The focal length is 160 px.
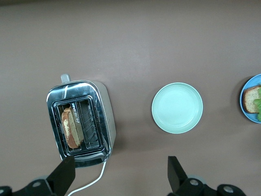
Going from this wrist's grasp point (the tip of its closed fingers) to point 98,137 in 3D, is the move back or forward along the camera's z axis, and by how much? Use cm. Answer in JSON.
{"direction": "forward", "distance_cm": 28.3}

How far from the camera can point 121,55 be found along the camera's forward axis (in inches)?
23.71

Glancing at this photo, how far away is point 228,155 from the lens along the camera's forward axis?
0.650 metres

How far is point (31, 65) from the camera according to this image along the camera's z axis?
0.601 m

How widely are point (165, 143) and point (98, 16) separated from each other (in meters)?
0.555

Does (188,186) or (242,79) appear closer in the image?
(188,186)

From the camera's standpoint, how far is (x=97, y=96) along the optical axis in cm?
43.6

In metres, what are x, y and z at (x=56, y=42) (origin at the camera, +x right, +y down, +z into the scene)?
(-0.285, -0.219, 0.593)

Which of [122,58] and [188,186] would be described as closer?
[188,186]

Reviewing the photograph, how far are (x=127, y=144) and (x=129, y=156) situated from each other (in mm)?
52

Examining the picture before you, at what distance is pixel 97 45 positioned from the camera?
59.7 cm

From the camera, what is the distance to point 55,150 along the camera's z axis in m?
0.636

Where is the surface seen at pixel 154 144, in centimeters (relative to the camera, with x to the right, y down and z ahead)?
(9.0, 18.4, 64.1)

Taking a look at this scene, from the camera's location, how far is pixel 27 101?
24.19 inches

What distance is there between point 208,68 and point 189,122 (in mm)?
223

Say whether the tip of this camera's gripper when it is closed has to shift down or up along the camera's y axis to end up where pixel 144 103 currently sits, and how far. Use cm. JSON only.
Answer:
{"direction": "up", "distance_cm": 4.9}

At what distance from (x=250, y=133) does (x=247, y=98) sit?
0.502ft

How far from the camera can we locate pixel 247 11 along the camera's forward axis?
1.944 ft

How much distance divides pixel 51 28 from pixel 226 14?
66.2 cm

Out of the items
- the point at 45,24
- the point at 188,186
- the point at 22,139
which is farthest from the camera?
the point at 22,139

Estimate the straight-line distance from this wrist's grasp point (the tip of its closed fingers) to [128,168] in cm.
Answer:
53.4

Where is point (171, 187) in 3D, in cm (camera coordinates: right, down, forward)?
(3.4, 7.5, 13.4)

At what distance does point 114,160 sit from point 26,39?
58.0 centimetres

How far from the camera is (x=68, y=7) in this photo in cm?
58.1

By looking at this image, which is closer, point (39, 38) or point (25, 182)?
point (39, 38)

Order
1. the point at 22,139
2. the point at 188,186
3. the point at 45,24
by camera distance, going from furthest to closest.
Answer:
the point at 22,139
the point at 45,24
the point at 188,186

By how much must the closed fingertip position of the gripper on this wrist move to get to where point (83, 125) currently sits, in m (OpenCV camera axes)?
(-0.130, 0.013, 0.297)
